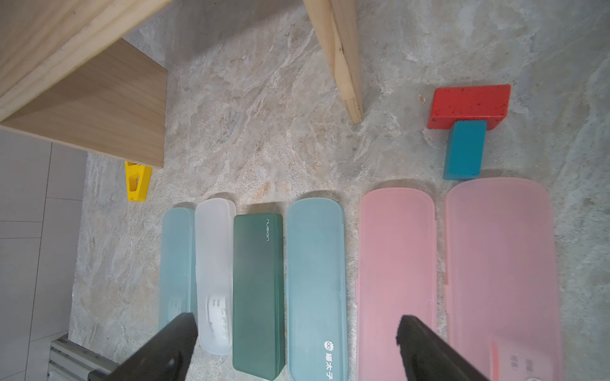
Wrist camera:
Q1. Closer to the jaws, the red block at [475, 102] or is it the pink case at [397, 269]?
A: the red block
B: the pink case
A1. B

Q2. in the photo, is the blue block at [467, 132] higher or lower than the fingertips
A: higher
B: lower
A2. A

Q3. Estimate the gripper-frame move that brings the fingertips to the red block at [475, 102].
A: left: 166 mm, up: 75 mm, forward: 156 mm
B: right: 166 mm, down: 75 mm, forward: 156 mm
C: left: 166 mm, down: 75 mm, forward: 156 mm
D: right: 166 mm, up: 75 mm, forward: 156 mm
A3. D

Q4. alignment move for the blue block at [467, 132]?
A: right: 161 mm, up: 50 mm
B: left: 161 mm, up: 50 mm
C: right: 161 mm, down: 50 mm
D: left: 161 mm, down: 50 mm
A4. A

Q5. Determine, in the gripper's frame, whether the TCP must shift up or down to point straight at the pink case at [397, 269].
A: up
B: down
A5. B

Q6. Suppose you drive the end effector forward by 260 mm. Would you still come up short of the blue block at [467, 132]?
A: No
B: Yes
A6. A

